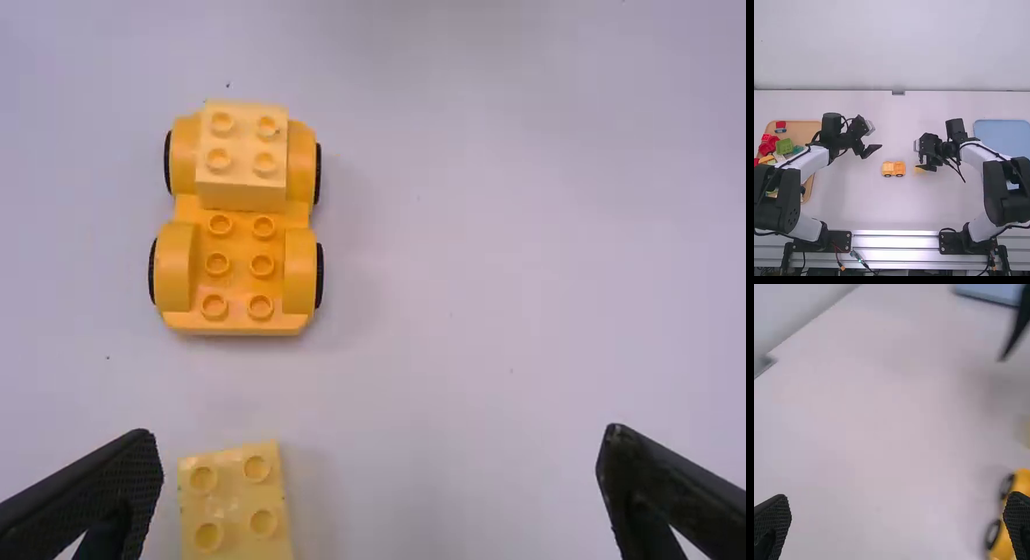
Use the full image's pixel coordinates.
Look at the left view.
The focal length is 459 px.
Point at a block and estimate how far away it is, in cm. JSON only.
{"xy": [236, 502], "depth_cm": 14.2}
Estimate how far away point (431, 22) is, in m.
0.269
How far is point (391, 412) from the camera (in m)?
0.183
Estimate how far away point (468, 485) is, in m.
0.179
